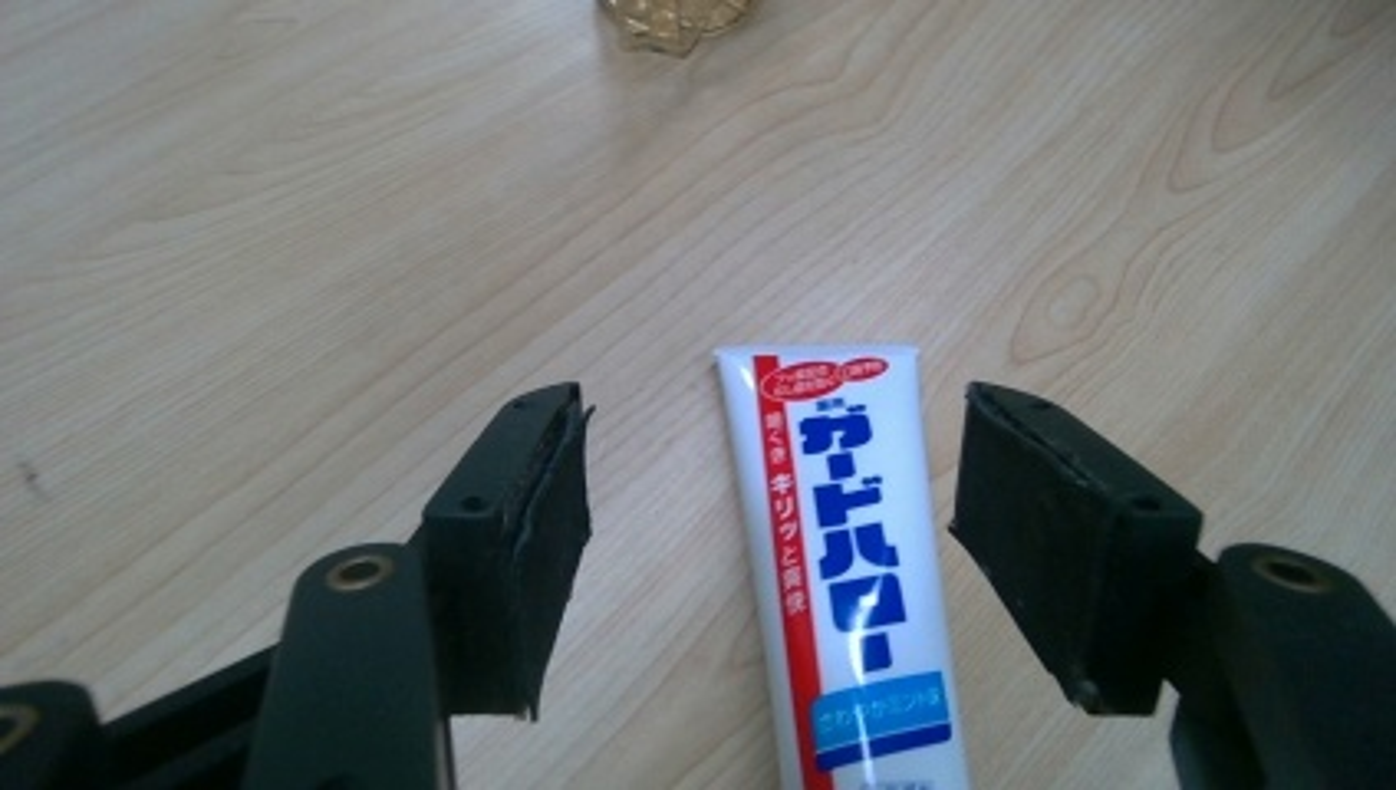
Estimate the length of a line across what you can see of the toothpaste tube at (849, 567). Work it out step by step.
Real span ≈ 4.4 cm
Edges: (755, 579), (935, 557)
Span in pixels = sqrt((935 - 755)^2 + (579 - 557)^2) = 181 px
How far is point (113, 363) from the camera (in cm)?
21.5
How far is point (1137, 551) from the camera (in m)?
0.068
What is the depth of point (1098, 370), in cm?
22.2
